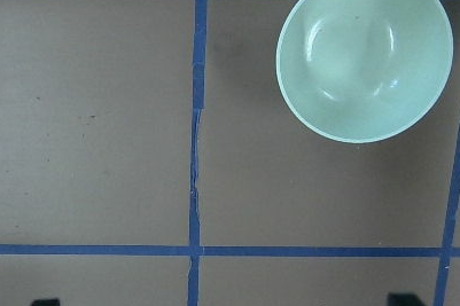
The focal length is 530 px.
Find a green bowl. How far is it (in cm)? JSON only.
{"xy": [364, 53], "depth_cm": 45.9}
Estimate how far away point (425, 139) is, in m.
0.482
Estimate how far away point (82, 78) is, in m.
0.466
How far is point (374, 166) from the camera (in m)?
0.487
